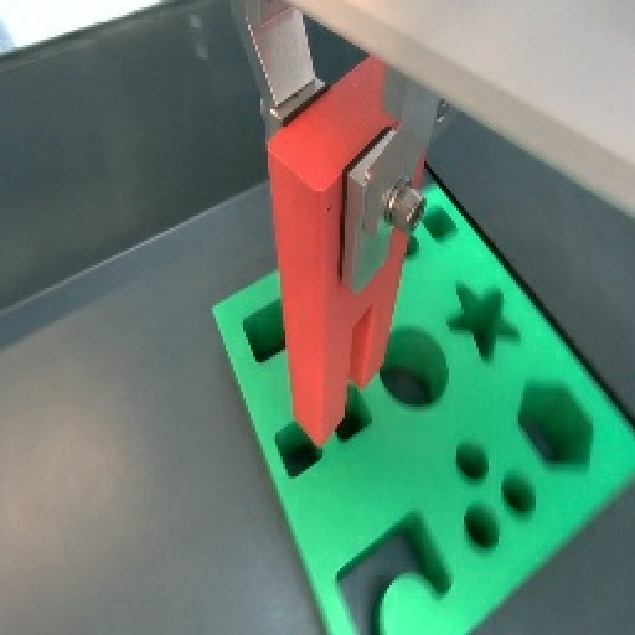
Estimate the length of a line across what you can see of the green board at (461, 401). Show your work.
True size ≈ 22.8 cm
Edge pixels: (281, 501), (564, 345)
Size in pixels = sqrt((564 - 281)^2 + (501 - 345)^2) = 323 px
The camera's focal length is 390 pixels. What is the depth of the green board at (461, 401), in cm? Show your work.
Distance = focal length * true size / size in pixels = 390 * 22.8 / 323 = 27.5 cm
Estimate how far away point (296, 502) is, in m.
0.24
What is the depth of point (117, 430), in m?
0.32
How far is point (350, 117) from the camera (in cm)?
11.7
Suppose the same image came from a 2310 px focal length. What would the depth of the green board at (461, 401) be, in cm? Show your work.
Distance = focal length * true size / size in pixels = 2310 * 22.8 / 323 = 163.1 cm
